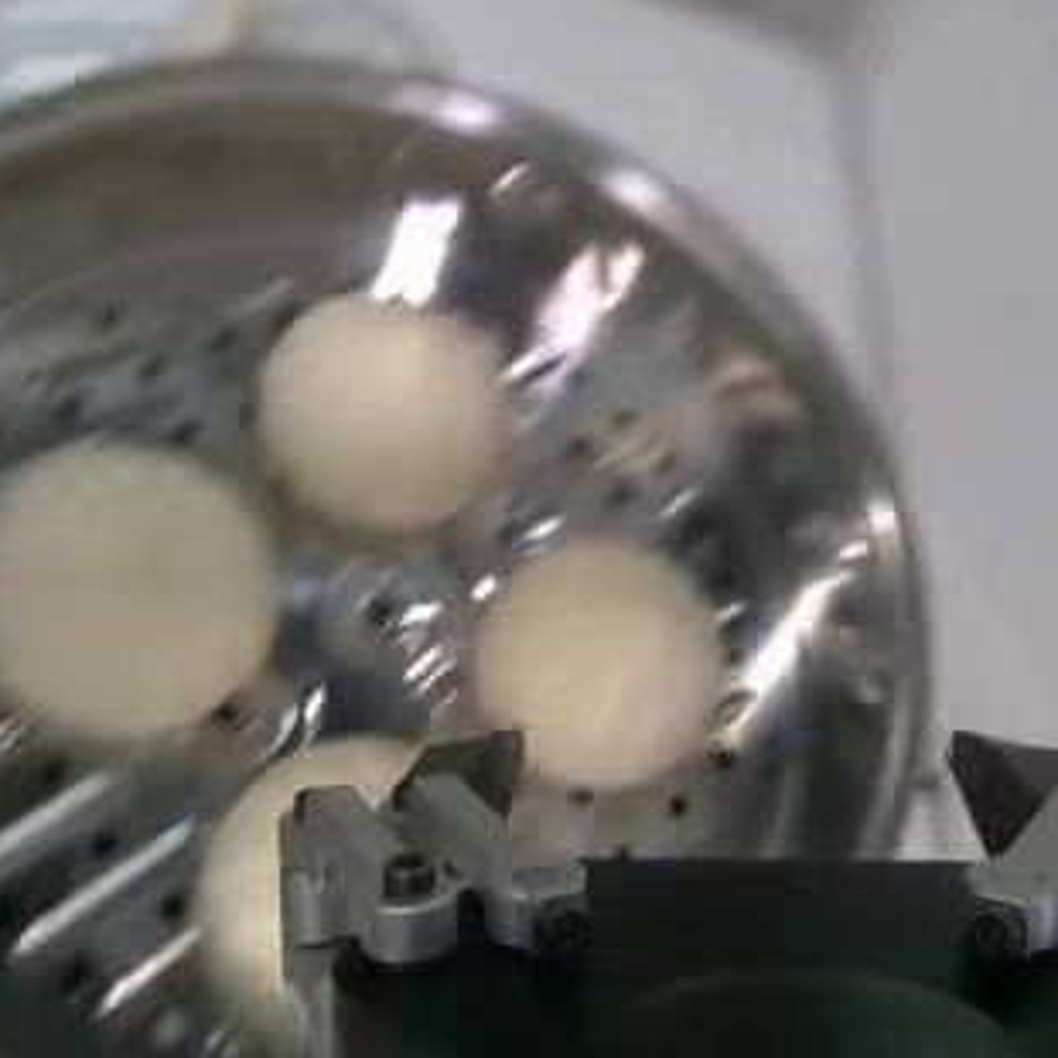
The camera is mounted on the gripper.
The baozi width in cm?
7.2 centimeters
